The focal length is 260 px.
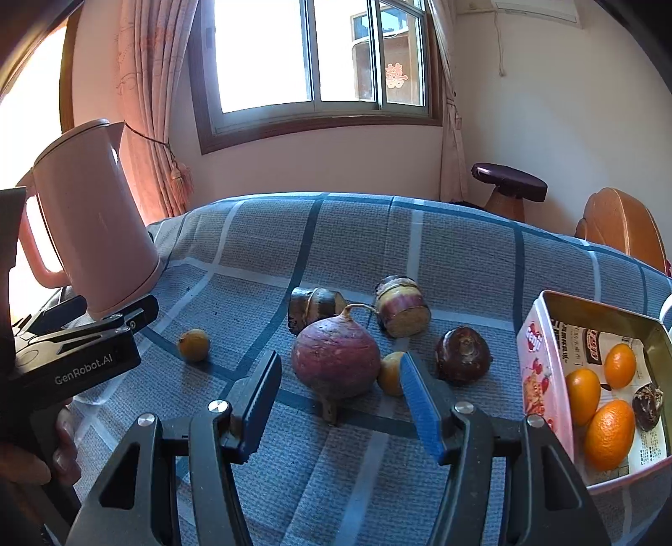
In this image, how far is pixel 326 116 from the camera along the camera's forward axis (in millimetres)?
1084

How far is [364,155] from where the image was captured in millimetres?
1371

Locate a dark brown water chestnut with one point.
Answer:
[464,355]

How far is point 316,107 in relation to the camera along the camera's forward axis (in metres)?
1.080

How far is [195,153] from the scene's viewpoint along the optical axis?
78.2 cm

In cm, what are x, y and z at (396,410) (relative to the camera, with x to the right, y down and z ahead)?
(3.6, 7.4, 14.4)

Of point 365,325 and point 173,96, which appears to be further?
point 173,96

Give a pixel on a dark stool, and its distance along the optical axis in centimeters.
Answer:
[508, 185], 135.5 centimeters

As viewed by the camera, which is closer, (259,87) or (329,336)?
(329,336)

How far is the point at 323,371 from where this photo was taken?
12.8cm

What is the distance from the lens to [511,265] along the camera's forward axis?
198mm

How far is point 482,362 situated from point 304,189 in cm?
123.8

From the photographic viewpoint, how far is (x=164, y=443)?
0.059 m

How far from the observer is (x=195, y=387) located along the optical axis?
159mm

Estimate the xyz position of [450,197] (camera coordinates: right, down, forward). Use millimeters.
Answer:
(993, -817, 2035)

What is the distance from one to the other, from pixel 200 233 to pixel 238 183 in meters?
0.826

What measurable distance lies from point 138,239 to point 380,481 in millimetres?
342

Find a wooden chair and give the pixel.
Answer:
(622,227)

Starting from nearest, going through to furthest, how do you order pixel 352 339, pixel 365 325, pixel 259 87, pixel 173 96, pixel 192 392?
pixel 352 339 → pixel 192 392 → pixel 365 325 → pixel 173 96 → pixel 259 87

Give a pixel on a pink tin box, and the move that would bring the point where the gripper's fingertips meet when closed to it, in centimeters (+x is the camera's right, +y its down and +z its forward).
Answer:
[542, 378], offset (12.5, 1.9, -1.4)

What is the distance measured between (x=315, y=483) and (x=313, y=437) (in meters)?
0.029

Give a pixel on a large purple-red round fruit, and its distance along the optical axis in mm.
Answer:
[336, 361], 127 mm
